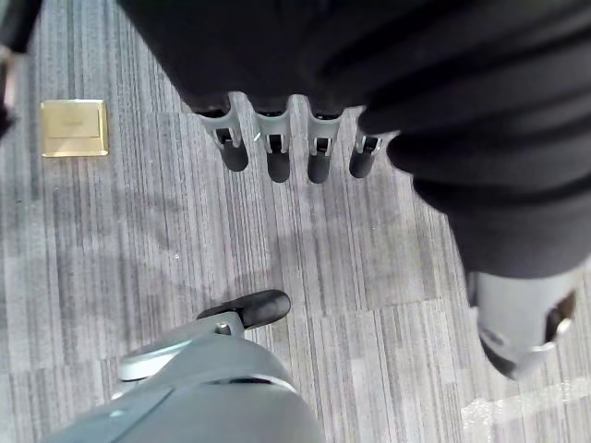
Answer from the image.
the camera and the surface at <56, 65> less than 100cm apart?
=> yes
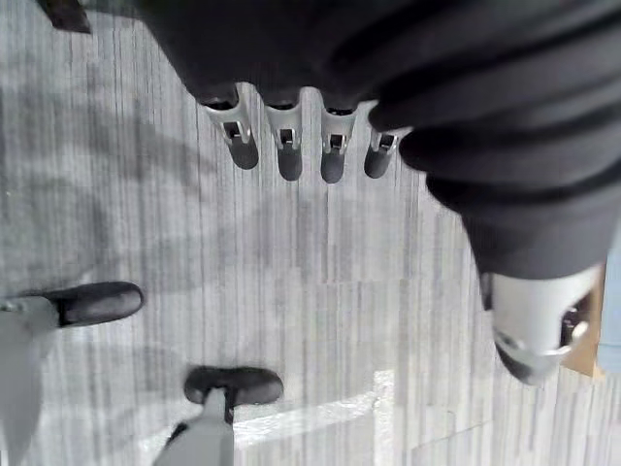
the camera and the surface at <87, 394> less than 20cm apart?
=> no
